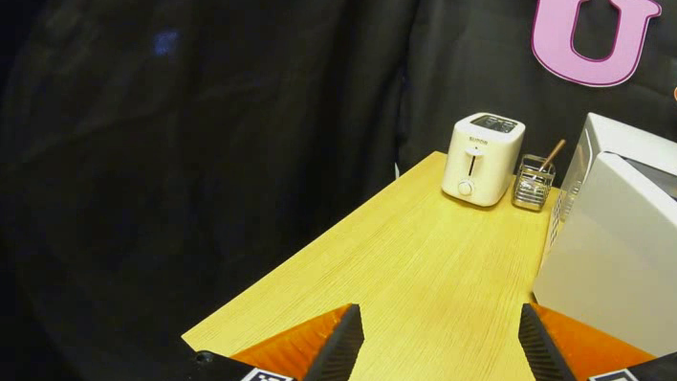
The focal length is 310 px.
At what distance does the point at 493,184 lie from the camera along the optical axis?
52.3 cm

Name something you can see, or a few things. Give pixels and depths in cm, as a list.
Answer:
- wooden table (425, 265): 41.7 cm
- cream toaster (483, 158): 50.4 cm

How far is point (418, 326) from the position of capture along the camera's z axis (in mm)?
321

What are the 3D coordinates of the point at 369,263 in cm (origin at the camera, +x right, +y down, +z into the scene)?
(4.0, 11.7, 42.3)

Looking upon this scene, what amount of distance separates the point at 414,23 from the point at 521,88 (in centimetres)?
35.5

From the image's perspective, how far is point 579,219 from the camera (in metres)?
0.253

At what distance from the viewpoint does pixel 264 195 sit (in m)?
0.631

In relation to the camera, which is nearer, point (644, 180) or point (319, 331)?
point (319, 331)

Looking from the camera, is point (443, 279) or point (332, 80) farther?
point (332, 80)

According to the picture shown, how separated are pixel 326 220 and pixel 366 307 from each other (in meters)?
0.502

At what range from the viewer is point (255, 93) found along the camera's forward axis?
51.8 centimetres

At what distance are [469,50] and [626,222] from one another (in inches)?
26.35

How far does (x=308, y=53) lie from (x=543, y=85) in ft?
1.836

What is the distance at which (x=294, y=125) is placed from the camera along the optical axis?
0.612 metres

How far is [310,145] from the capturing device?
26.38 inches

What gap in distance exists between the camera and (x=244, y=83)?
19.41 inches

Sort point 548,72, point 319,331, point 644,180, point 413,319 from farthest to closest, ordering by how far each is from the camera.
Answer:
1. point 548,72
2. point 413,319
3. point 644,180
4. point 319,331

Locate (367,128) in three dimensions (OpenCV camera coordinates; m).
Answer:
(0.075, -0.189, 0.816)
